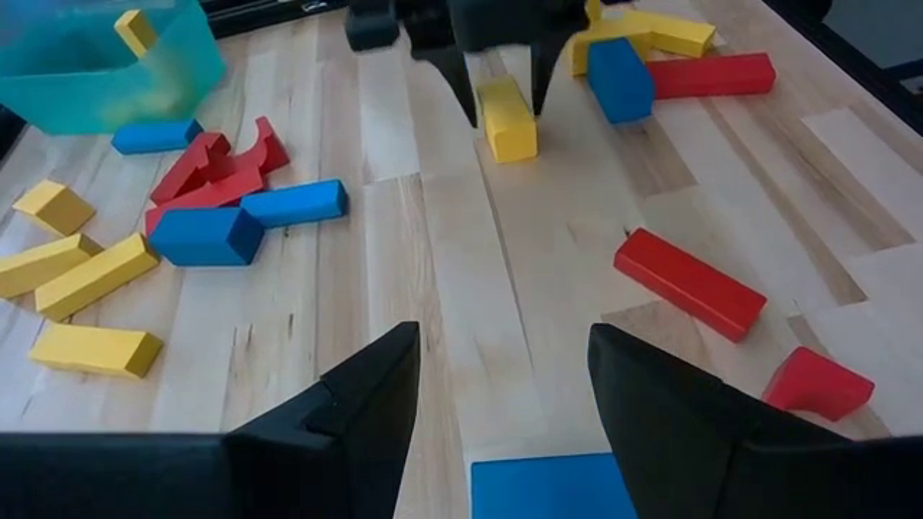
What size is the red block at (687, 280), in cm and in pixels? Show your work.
Physical size ≈ 7.5 cm
Edges: (625, 242), (754, 322)
Apparent size = √((754 - 625)² + (322 - 242)²) = 152 px
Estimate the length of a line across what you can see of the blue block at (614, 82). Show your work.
Physical size ≈ 3.9 cm
Edges: (595, 92), (645, 67)
Apparent size = √((645 - 595)² + (92 - 67)²) = 56 px
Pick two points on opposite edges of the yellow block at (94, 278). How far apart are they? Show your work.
Physical size ≈ 2.7 cm
Edges: (85, 261), (104, 295)
Apparent size = √((104 - 85)² + (295 - 261)²) = 39 px
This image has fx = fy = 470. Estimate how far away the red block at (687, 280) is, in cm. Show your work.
Distance = focal length × physical size / apparent size = 470 × 7.5 / 152 = 23.2 cm
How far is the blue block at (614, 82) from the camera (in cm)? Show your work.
Distance = focal length × physical size / apparent size = 470 × 3.9 / 56 = 32.7 cm
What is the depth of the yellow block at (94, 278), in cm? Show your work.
Distance = focal length × physical size / apparent size = 470 × 2.7 / 39 = 32.5 cm
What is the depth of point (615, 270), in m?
0.274
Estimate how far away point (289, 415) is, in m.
0.063
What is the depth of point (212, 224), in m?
0.309
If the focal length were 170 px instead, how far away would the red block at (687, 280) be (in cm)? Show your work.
Distance = focal length × physical size / apparent size = 170 × 7.5 / 152 = 8.4 cm
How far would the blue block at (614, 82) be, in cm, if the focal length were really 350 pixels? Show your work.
Distance = focal length × physical size / apparent size = 350 × 3.9 / 56 = 24.4 cm
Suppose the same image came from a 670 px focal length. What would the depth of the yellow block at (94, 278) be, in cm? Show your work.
Distance = focal length × physical size / apparent size = 670 × 2.7 / 39 = 46.4 cm
